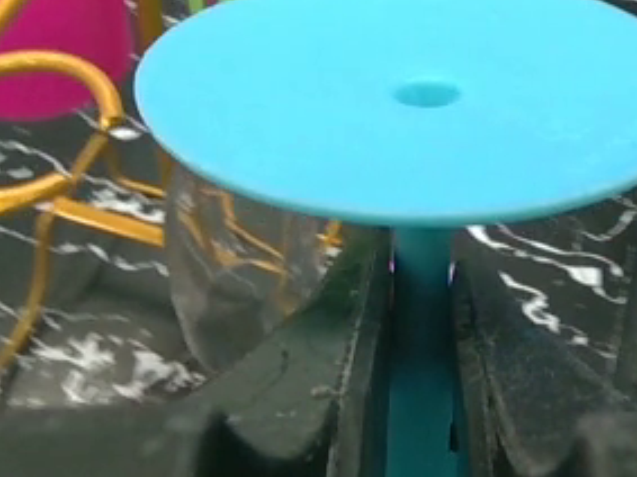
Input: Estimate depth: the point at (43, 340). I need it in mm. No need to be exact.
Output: ~504 mm
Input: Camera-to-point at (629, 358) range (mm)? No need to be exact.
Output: ~499 mm
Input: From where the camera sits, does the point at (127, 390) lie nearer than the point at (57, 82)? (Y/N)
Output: N
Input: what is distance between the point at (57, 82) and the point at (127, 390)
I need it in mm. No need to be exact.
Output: ~196 mm
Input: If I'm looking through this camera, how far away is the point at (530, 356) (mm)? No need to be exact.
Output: ~93 mm
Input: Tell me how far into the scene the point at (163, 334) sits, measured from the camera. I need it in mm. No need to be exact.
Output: ~506 mm
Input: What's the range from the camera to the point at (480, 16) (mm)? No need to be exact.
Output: ~130 mm
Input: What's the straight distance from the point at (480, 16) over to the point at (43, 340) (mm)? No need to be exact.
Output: ~420 mm
